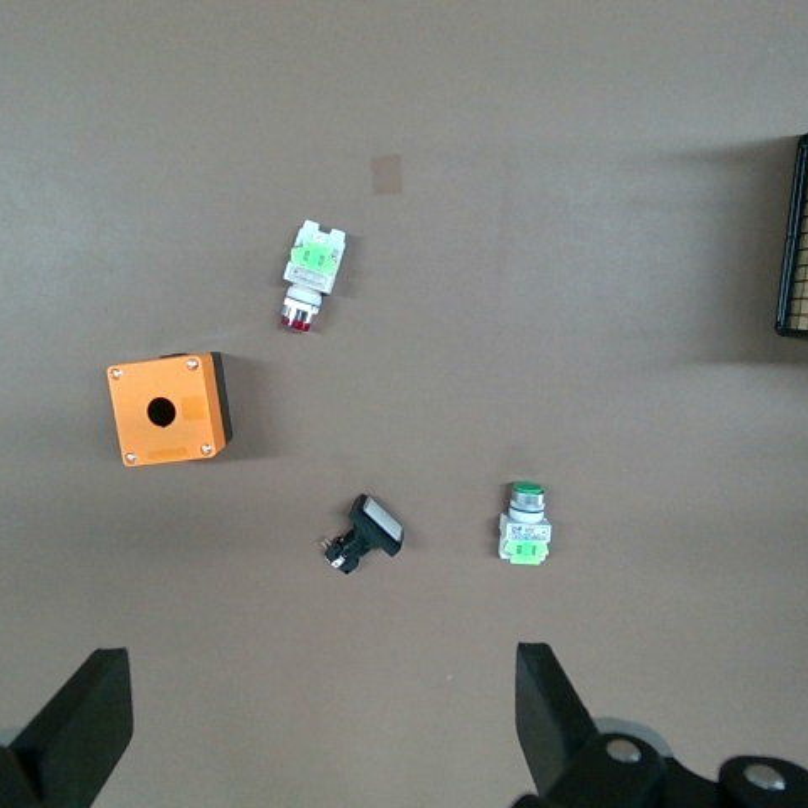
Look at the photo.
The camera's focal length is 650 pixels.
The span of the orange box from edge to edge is eight centimetres.
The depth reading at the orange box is fifty centimetres.
